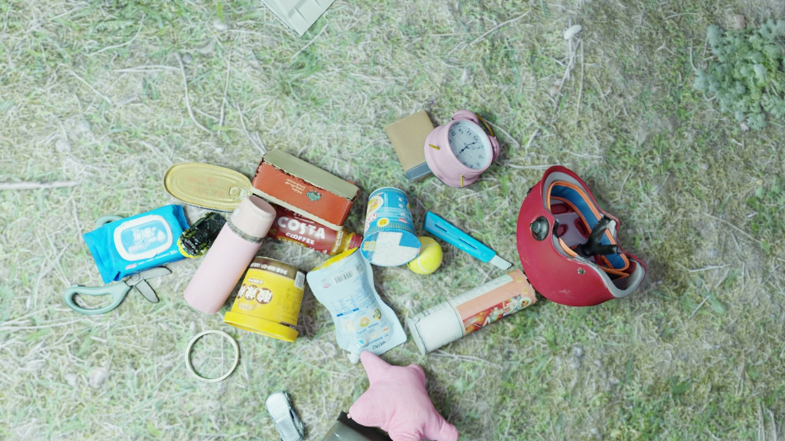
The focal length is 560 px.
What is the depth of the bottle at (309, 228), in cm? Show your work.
Opposite edges: (275, 217), (359, 246)
True size across the view ≈ 15.0 cm
Size in the image = √((359 - 275)² + (246 - 217)²) = 89 px
Distance from the camera = focal length × true size / size in the image = 560 × 15.0 / 89 = 94.4 cm
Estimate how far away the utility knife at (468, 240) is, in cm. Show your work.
Opposite edges: (425, 217), (509, 267)
True size across the view ≈ 17.6 cm
Size in the image = √((509 - 425)² + (267 - 217)²) = 98 px
Distance from the camera = focal length × true size / size in the image = 560 × 17.6 / 98 = 100.6 cm
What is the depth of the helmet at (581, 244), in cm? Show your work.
Opposite edges: (529, 189), (626, 296)
True size across the view ≈ 24.3 cm
Size in the image = √((626 - 529)² + (296 - 189)²) = 144 px
Distance from the camera = focal length × true size / size in the image = 560 × 24.3 / 144 = 94.5 cm
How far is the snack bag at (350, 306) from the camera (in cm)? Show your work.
Opposite edges: (331, 257), (380, 354)
True size across the view ≈ 18.3 cm
Size in the image = √((380 - 331)² + (354 - 257)²) = 109 px
Distance from the camera = focal length × true size / size in the image = 560 × 18.3 / 109 = 94.0 cm
